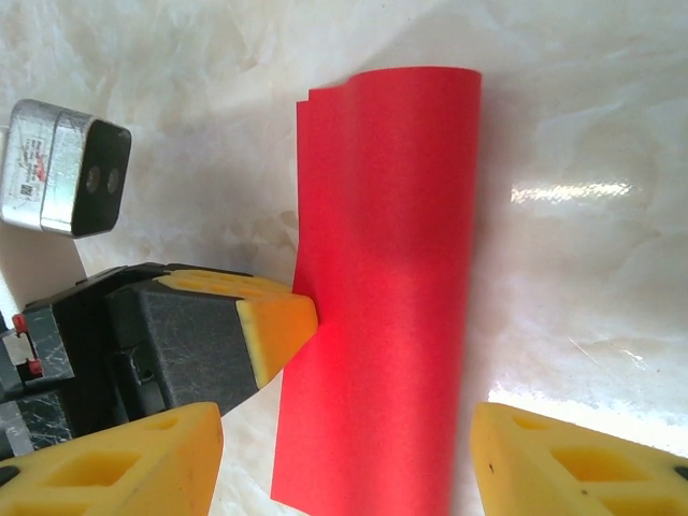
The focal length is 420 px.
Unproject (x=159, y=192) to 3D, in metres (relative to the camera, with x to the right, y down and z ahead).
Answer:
(-0.107, -0.040, 0.244)

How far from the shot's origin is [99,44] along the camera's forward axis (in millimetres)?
253

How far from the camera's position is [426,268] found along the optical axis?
12.5cm

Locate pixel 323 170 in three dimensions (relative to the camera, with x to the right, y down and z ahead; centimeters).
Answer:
(-0.8, -3.4, 15.8)

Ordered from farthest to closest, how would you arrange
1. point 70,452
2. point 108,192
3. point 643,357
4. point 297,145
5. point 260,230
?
point 260,230 > point 297,145 > point 108,192 > point 643,357 > point 70,452

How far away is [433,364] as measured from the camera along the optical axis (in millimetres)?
133

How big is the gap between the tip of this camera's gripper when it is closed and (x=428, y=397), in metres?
0.051

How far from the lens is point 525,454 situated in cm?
6.7

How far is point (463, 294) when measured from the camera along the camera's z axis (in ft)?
0.436

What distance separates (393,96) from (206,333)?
0.313ft

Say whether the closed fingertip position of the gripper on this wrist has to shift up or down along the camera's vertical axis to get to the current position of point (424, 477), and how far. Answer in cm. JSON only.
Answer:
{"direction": "down", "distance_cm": 3.8}

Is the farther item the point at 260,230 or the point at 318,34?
the point at 260,230

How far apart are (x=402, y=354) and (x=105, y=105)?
24.7 centimetres

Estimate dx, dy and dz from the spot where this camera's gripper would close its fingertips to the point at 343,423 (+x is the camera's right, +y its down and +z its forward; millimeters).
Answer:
(-1, 25, 65)

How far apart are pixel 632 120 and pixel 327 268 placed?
10.2 cm

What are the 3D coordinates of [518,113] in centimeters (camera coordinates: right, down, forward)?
(5.1, -4.4, 12.4)

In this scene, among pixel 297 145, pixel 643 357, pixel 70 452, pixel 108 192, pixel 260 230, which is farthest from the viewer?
pixel 260 230

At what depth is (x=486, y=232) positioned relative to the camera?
13.6 cm

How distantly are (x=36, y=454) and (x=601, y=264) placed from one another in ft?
0.446

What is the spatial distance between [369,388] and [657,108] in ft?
0.375

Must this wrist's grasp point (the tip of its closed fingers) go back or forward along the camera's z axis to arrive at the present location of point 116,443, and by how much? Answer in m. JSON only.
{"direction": "back", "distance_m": 0.022}

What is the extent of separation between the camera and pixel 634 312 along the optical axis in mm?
116

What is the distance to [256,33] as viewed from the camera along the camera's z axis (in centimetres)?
17.8

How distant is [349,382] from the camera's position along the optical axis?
5.96 inches

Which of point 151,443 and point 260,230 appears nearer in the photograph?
point 151,443

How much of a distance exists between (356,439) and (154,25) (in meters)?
0.224
